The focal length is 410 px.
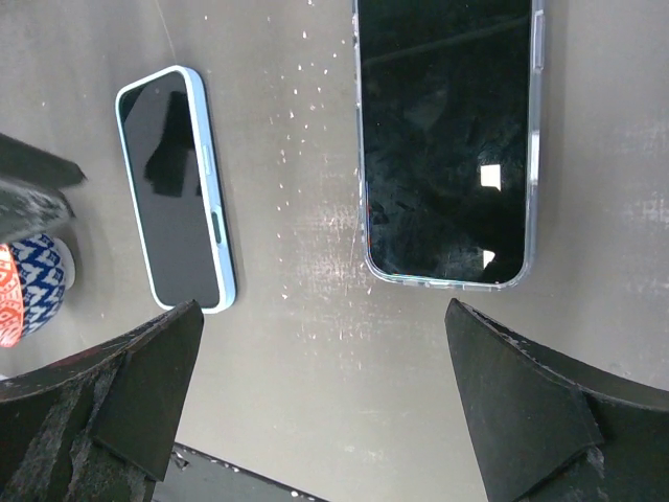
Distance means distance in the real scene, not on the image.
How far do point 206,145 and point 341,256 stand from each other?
10.6cm

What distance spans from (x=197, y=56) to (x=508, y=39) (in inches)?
7.04

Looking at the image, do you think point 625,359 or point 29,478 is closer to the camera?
point 29,478

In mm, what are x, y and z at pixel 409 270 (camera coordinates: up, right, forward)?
(-7, 34, 187)

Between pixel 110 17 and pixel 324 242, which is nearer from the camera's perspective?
pixel 324 242

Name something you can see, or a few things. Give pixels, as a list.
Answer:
- clear case (444,137)

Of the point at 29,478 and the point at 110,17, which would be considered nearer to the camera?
the point at 29,478

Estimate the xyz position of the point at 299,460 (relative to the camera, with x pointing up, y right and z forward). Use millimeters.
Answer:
(-134, -23, 264)

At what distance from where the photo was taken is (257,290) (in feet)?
0.834

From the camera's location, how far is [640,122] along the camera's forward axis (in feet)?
0.469

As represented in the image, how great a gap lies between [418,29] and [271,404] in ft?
0.748

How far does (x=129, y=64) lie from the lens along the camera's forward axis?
0.276 meters

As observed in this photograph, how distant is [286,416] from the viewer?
262 mm

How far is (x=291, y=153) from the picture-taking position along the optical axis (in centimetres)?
22.2

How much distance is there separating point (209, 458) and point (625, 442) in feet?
1.038

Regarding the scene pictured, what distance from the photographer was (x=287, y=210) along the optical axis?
0.230 meters

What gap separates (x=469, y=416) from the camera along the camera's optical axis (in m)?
0.125

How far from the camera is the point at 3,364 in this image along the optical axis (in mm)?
502
